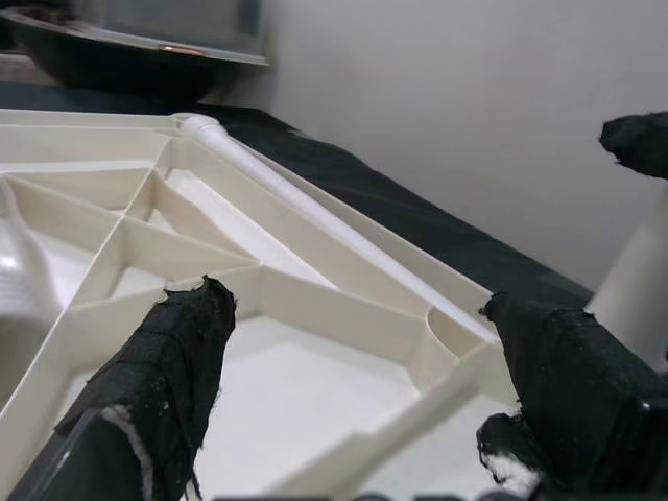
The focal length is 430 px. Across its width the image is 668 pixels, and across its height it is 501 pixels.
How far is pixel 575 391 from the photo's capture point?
0.240 feet

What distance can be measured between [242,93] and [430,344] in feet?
2.622

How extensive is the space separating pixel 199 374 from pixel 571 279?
498 mm

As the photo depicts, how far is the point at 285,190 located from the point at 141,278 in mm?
145

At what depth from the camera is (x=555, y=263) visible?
500 mm

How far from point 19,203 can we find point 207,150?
0.188m

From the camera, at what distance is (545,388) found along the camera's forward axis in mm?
81

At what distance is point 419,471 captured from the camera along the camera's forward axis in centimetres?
18.3

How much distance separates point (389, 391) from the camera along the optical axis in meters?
0.223

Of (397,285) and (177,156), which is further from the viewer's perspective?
(177,156)

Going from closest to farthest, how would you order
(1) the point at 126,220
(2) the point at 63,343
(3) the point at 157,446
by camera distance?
(3) the point at 157,446, (2) the point at 63,343, (1) the point at 126,220

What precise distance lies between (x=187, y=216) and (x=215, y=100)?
617mm

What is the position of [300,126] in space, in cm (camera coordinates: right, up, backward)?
(-7.0, 23.8, -80.5)

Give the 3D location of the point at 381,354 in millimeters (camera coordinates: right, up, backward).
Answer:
(26, -59, -248)

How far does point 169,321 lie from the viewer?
77mm

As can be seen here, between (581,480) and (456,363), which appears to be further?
(456,363)

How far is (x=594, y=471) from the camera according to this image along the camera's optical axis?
0.068 meters

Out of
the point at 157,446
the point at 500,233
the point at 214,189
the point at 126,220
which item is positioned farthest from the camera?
the point at 500,233

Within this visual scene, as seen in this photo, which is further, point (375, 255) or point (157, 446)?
point (375, 255)

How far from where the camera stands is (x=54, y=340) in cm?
17.3

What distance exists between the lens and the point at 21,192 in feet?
0.866

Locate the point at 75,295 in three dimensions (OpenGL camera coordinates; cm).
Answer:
(-12.2, -2.0, -19.8)
